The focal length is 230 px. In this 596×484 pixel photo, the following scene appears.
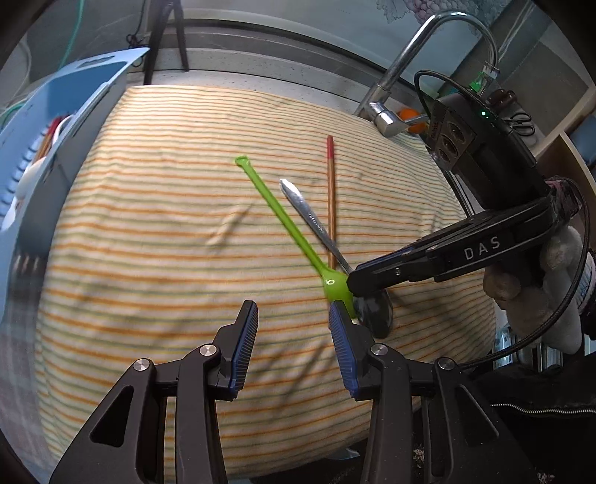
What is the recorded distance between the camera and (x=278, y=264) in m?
0.170

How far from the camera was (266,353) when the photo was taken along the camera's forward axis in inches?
5.38

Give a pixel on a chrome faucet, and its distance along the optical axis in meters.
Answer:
(389, 119), 0.310 meters

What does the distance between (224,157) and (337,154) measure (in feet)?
0.437

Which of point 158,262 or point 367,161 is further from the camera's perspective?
point 367,161

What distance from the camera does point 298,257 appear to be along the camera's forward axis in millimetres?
178

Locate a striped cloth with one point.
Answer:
(167, 241)

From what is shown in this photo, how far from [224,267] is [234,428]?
0.366 feet

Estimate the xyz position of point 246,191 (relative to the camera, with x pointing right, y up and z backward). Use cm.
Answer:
(-4.1, 4.8, -19.0)

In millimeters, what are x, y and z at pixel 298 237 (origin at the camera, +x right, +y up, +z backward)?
(4, 8, -183)

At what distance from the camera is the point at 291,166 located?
0.722ft

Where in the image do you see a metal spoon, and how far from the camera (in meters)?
(316,223), 0.195 meters

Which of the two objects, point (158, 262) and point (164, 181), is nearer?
point (158, 262)

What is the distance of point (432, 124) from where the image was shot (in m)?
0.129

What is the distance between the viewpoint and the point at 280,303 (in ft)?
0.511

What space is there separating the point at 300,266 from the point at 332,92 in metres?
0.454

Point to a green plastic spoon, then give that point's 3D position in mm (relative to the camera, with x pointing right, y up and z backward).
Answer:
(282, 219), at (-9, 23, -187)

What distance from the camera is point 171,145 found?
18.4cm

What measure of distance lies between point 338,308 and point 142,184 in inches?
6.99

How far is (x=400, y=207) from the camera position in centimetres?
25.1

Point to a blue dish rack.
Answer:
(68, 93)
